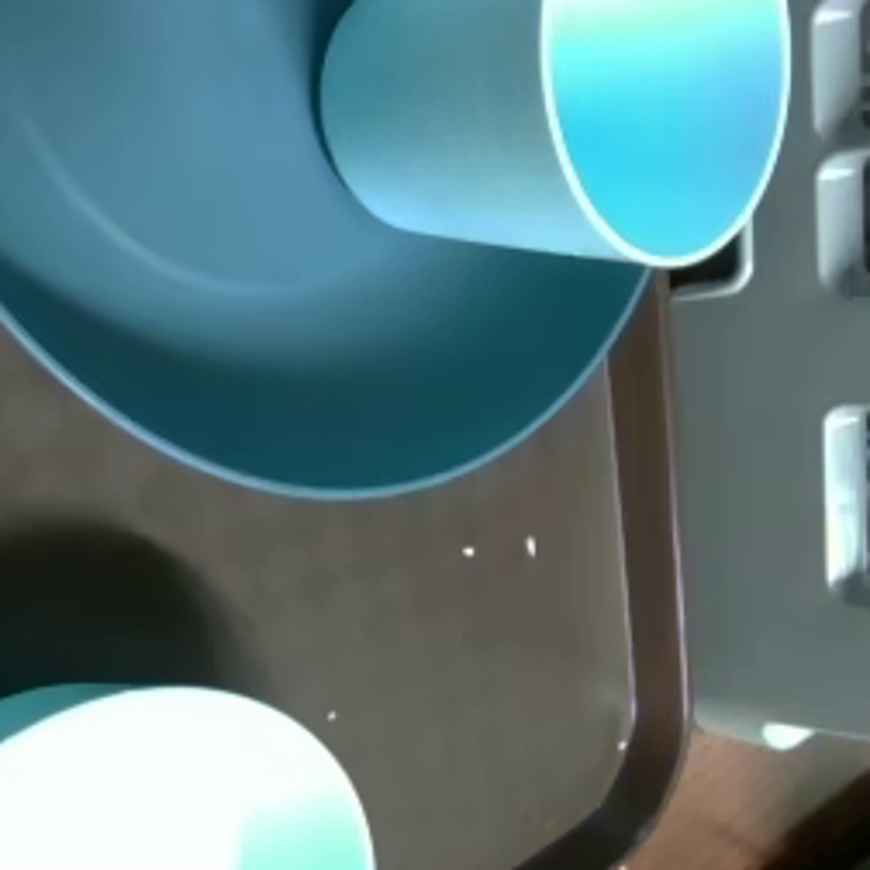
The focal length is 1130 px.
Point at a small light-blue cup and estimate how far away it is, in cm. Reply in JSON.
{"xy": [550, 105], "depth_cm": 19.5}
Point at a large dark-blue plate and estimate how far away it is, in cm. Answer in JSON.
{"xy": [326, 353], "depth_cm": 27.2}
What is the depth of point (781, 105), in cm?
23.7
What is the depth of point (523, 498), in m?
0.335
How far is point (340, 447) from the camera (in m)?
0.247
